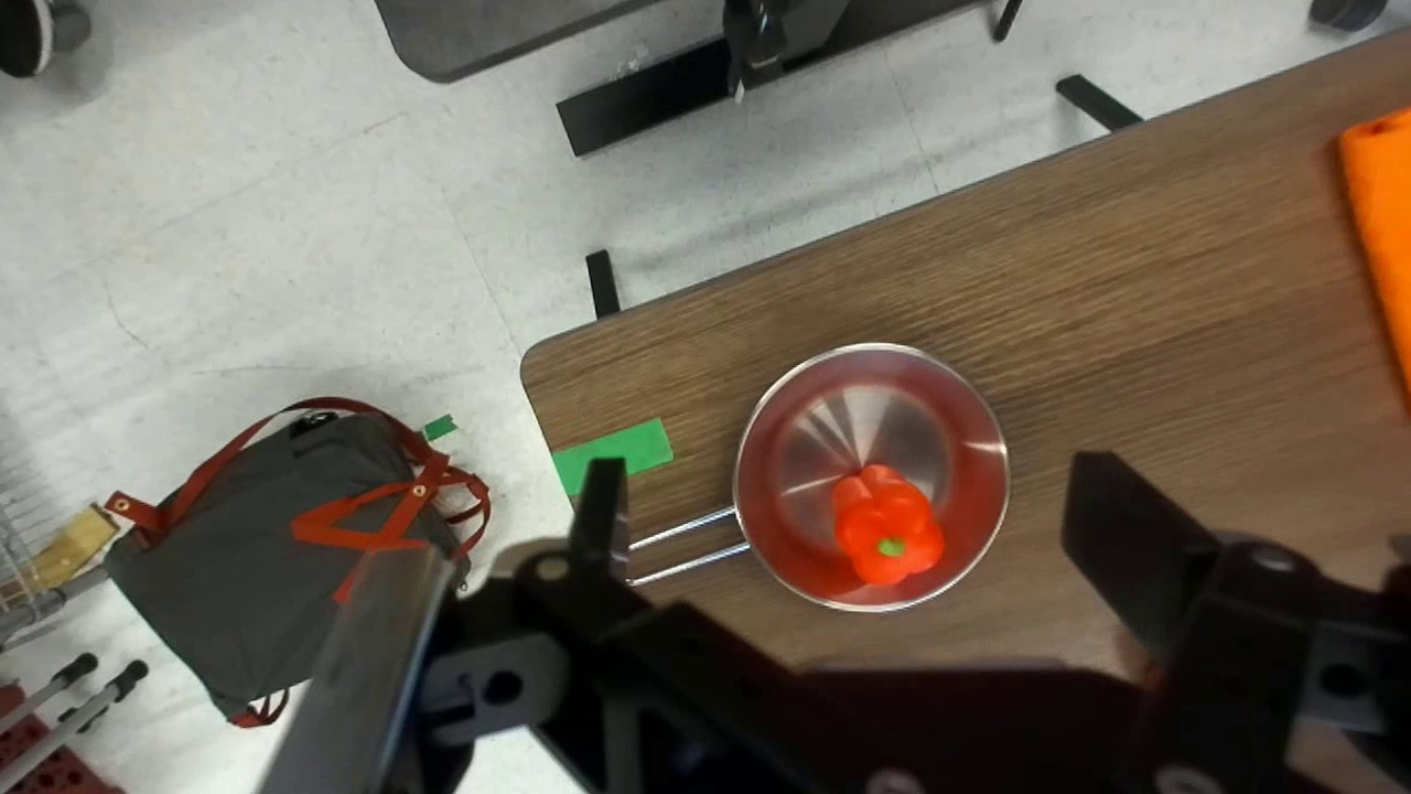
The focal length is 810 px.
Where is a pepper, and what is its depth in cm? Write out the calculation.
Location: (887, 523)
Edge pixels: (859, 471), (907, 577)
Apparent size = sqrt((907 - 859)**2 + (577 - 471)**2) = 116 px
Real size ~ 6.0 cm
Distance = focal length * real size / apparent size = 810 * 6.0 / 116 = 41.9 cm
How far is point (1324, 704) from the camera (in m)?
0.113
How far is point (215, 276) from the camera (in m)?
1.116
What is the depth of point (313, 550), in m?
1.028
